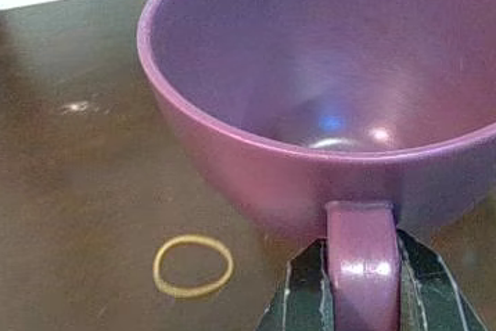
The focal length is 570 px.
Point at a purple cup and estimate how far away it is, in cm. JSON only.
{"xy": [352, 78], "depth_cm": 18.8}
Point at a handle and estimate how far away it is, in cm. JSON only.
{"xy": [360, 233], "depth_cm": 9.7}
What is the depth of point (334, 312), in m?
0.09
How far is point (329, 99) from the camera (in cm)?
19.1
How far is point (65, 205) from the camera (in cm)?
33.1
